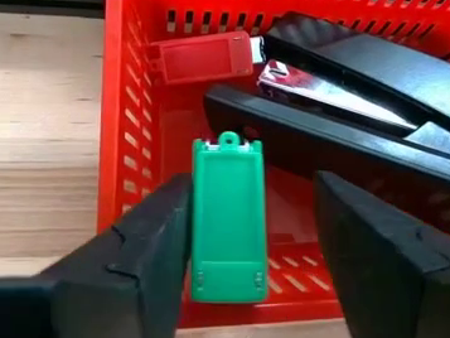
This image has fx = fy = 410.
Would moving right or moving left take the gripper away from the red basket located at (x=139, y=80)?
right
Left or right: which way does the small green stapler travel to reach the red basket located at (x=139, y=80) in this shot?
left
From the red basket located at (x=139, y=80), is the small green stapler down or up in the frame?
down
